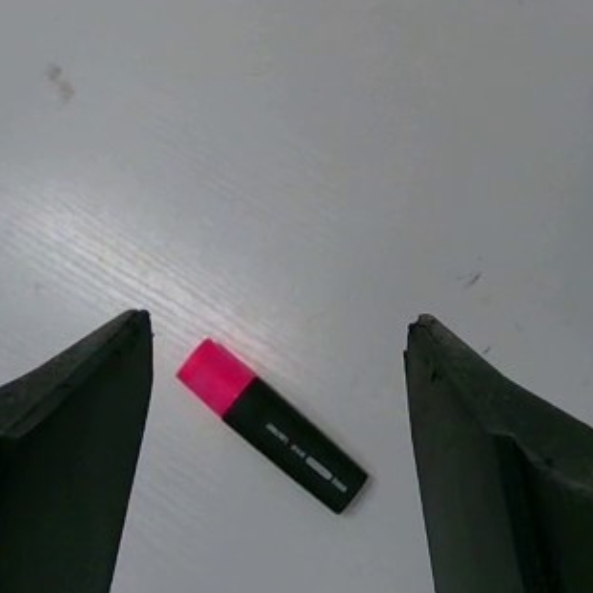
Give an estimate of the overall length of the pink-black marker at (x=215, y=373). (Unit: inches)
About 4.1 inches.

How wide do my fingers need to spread to hold the pink-black marker at (x=215, y=373) (inches)?
About 1.0 inches.

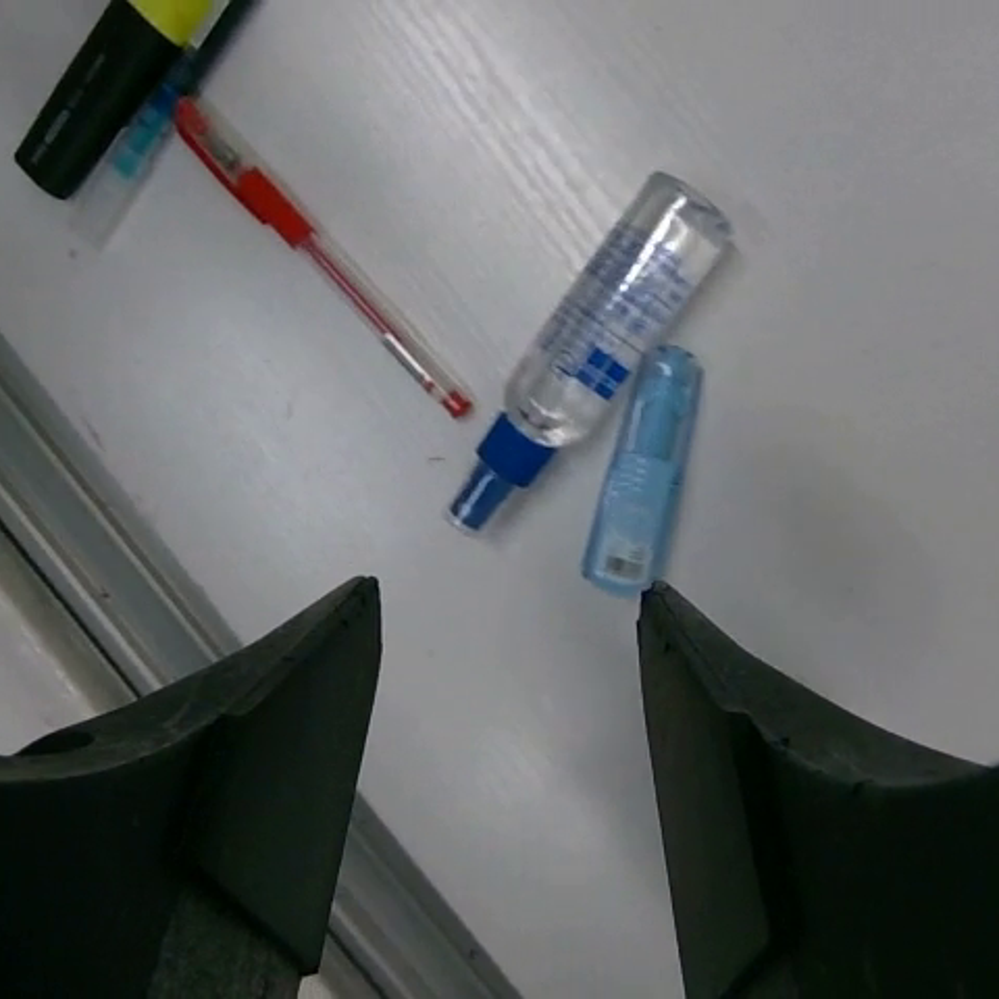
Give an estimate of the overall length of the blue pen at (x=642, y=483). (Unit: inches)
About 3.4 inches.

How wide do my fingers need to spread to hold the blue pen at (x=642, y=483) (inches)?
About 1.0 inches.

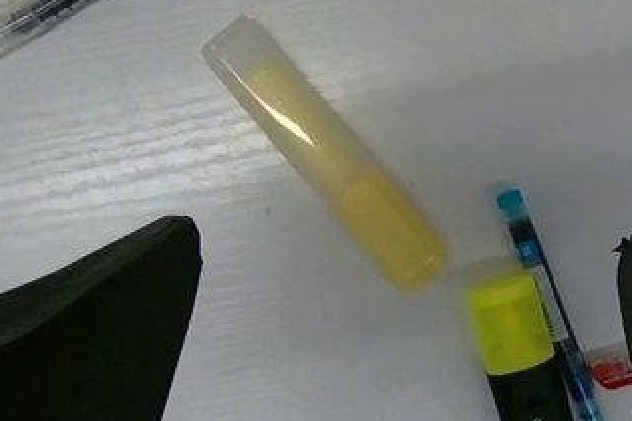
Give an estimate of the overall length of the yellow highlighter at (x=376, y=207). (Unit: inches)
About 4.7 inches.

How wide do my fingers need to spread to hold the yellow cap at (x=507, y=314) (inches)?
About 1.0 inches.

